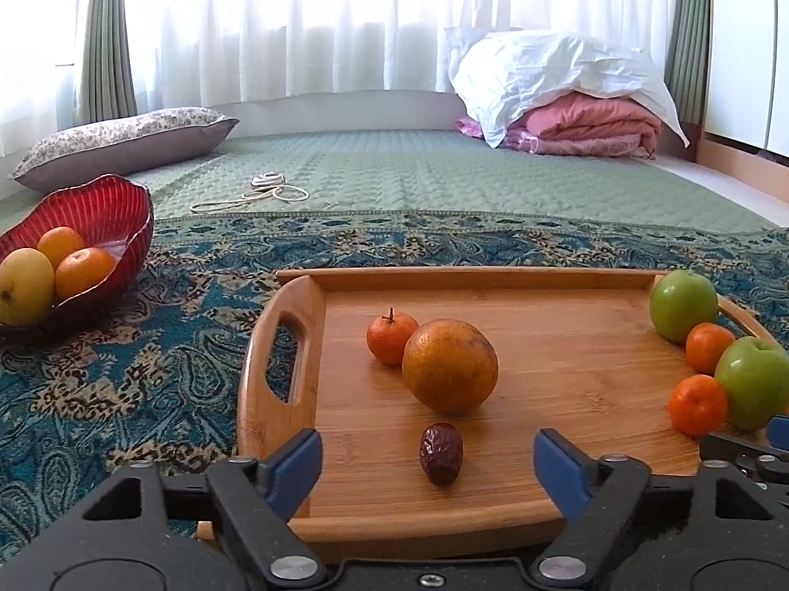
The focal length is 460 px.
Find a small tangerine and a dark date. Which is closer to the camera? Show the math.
Small tangerine: pixel (391, 335), depth ~ 27.7 cm
Dark date: pixel (441, 452), depth ~ 20.2 cm
Compare the depths: 20.2 < 27.7
Closer: dark date
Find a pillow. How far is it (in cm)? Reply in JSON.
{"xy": [121, 144], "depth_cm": 94.9}
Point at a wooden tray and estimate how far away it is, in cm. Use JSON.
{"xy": [556, 337], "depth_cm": 33.0}
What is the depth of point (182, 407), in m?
0.24
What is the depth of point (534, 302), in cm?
37.6
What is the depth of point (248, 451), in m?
0.19
